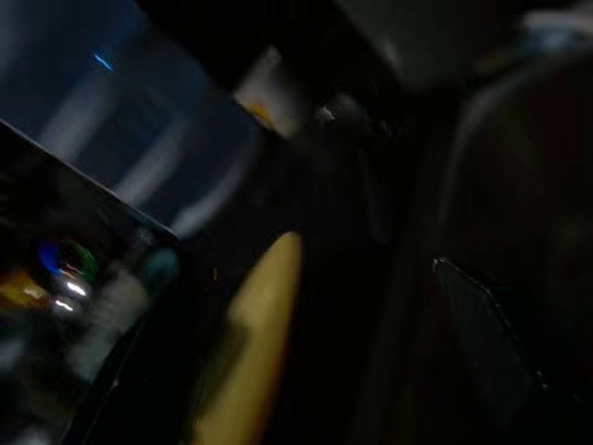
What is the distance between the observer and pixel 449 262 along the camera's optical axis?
0.104 m

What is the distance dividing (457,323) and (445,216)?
199mm

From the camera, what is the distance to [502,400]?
0.238 feet

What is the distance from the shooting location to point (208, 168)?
548 mm

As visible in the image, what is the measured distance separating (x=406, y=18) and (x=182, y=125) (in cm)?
36.1

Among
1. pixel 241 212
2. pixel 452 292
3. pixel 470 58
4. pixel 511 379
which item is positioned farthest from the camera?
pixel 241 212

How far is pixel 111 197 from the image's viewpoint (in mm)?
552

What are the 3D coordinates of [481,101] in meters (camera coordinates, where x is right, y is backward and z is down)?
(0.152, -0.304, -0.094)

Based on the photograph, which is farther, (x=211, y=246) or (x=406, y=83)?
(x=211, y=246)

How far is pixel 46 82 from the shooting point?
0.443 m

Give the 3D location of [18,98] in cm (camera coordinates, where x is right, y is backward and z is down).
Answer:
(-31.6, -42.9, -13.4)

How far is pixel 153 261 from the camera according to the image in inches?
19.95

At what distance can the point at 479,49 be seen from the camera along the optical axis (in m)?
0.281

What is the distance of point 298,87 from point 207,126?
0.458 ft

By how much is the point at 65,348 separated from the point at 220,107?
0.405 meters

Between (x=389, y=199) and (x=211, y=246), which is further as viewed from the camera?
(x=211, y=246)

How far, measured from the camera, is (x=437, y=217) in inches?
10.93

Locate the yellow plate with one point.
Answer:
[251,344]
